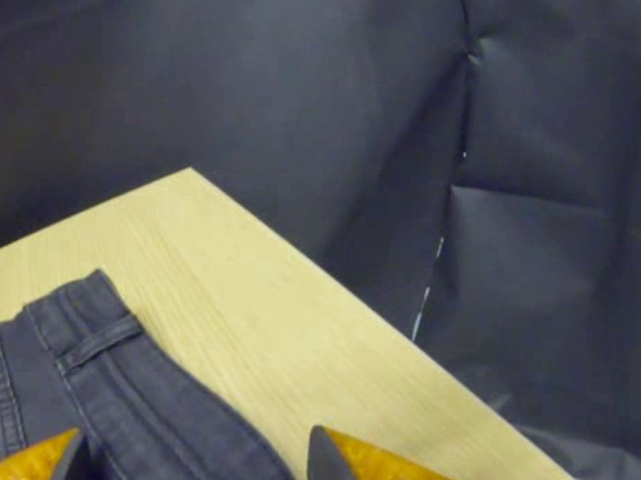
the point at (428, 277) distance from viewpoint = 72.4 cm
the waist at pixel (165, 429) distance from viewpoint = 14.1 cm
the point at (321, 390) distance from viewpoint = 16.9 cm
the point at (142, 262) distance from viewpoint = 26.6 cm
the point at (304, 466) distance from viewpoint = 13.8 cm
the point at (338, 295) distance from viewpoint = 22.2 cm
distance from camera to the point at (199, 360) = 18.8 cm
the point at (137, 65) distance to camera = 34.4 cm
